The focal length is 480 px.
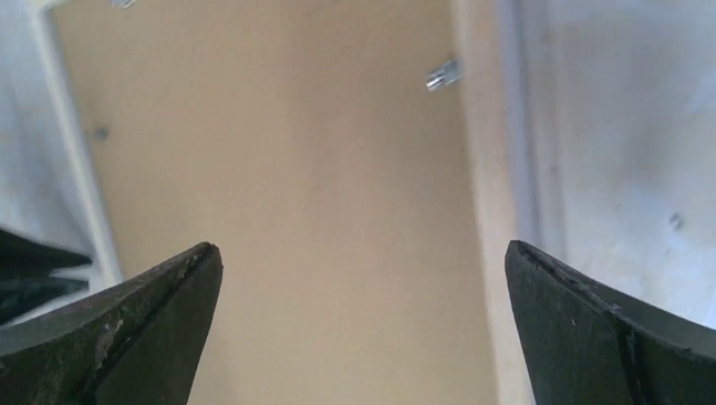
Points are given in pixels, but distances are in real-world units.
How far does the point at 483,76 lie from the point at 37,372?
0.167 m

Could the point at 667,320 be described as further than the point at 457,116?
No

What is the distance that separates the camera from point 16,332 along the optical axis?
8.2 cm

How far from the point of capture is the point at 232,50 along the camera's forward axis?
0.262m

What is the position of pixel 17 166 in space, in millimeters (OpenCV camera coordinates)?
(-340, -36, 486)

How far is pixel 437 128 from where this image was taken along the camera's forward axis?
0.203 m

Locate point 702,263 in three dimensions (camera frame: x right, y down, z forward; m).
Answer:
(0.118, 0.021, 0.159)

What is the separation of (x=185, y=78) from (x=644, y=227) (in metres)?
0.257

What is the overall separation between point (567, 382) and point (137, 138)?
1.061 ft

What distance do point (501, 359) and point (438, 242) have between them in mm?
60

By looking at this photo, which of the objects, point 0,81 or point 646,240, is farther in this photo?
point 0,81

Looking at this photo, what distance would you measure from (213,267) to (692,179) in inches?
6.16

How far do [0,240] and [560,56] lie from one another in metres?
0.414

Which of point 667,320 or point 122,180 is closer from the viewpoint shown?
point 667,320

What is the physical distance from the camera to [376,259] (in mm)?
244

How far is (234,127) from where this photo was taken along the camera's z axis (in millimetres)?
279

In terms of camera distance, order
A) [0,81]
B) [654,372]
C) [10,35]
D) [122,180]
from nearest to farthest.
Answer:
[654,372] → [122,180] → [10,35] → [0,81]

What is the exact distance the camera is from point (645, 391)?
7.4cm

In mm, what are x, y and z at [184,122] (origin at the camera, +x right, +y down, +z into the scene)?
(-110, -51, 306)

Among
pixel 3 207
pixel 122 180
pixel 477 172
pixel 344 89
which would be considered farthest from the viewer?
pixel 3 207

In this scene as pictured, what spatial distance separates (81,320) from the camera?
8.7 cm

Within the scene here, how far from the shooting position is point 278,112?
0.838 feet

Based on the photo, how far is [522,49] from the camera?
17.3 cm
